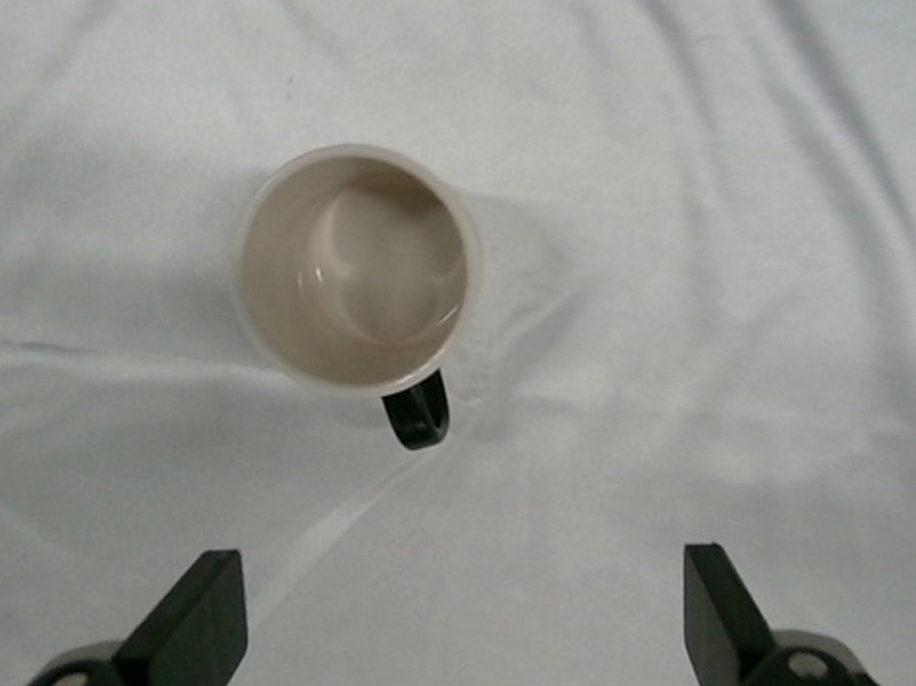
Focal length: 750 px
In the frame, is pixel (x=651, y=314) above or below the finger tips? above
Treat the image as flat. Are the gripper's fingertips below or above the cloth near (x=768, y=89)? below
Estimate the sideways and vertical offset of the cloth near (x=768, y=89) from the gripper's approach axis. 5 inches right and 5 inches up
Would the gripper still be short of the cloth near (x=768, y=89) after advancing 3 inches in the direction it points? yes
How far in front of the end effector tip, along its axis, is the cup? 8 inches
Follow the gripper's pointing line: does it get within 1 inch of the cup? no
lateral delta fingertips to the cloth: 5 inches right
